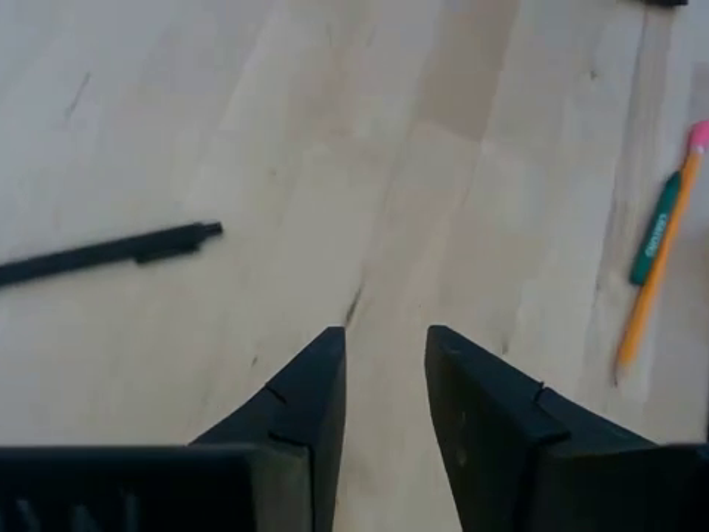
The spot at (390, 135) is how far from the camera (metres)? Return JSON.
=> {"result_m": 0.272}
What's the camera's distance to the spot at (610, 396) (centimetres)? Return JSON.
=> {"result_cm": 27.5}
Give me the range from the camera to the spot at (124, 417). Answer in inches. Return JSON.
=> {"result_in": 8.1}
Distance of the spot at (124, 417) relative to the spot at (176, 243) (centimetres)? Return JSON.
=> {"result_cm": 8.1}
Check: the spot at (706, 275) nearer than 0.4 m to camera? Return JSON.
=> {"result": true}
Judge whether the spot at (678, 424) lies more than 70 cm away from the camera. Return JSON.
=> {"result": false}
